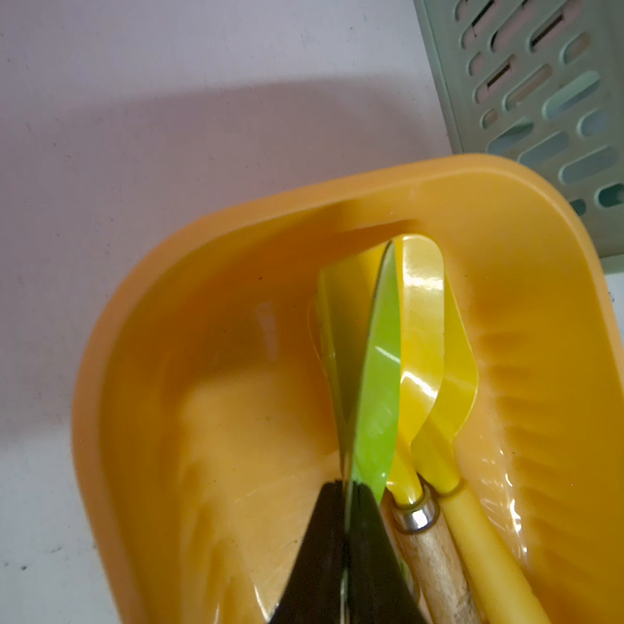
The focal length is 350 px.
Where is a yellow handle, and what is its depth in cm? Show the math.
Position in the image: (502, 590)
Edge pixels: (468, 573), (509, 550)
Apparent span = √((509 − 468)² + (573 − 550)²) = 47 px
Real span ≈ 2.0 cm
Depth = focal length × real span ÷ apparent span = 350 × 2.0 ÷ 47 = 14.9 cm
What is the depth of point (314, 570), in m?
0.064
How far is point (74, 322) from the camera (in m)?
0.130
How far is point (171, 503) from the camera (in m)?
0.110
